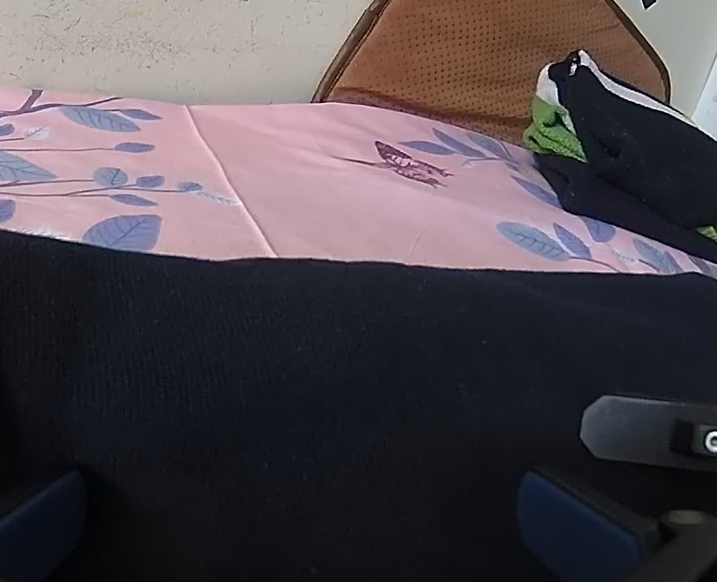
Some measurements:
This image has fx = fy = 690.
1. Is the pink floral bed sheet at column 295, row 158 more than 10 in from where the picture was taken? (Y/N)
Y
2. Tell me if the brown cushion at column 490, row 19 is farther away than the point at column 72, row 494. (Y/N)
Y
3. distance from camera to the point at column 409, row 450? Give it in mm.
175 mm
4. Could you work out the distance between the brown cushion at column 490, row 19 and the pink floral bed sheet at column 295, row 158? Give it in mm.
228 mm
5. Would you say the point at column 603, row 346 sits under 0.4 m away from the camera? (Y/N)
Y
